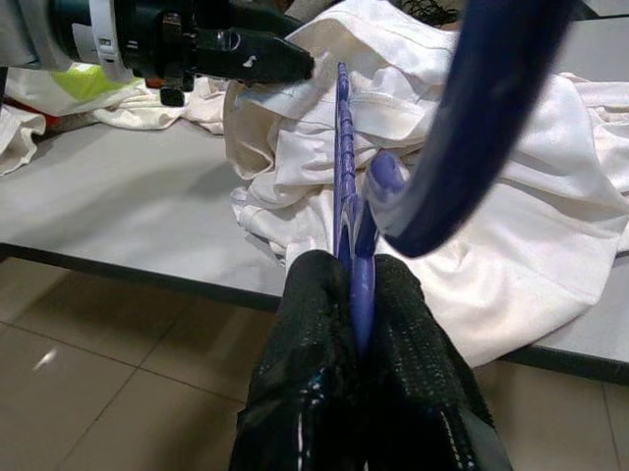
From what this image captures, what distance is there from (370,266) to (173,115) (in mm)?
525

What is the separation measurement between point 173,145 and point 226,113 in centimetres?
22.1

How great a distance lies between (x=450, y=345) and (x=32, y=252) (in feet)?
1.229

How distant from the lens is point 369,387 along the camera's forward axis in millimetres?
63

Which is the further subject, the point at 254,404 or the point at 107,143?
the point at 107,143

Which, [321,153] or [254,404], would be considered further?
[321,153]

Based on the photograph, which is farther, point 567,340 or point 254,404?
point 567,340

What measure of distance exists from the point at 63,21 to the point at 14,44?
0.030 meters

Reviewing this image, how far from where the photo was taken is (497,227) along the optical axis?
0.750 feet

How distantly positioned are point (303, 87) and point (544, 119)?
5.50 inches

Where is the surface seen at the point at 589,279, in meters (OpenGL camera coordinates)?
(0.144, -0.025, -0.208)

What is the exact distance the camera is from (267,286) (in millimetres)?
259

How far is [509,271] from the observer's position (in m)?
0.211

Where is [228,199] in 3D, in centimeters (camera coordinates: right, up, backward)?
(-7.8, 2.8, -35.0)

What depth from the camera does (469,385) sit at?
2.39 inches

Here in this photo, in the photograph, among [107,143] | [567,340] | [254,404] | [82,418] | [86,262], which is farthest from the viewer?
[82,418]

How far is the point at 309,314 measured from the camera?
0.216 ft

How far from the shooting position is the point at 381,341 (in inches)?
2.52

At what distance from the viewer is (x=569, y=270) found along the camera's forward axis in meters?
0.211

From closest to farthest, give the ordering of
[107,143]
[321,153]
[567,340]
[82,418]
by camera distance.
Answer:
[567,340] < [321,153] < [107,143] < [82,418]

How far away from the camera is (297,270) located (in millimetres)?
80

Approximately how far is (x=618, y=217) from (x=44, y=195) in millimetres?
496

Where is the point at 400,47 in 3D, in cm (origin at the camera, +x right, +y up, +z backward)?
(4.8, 10.6, -22.5)
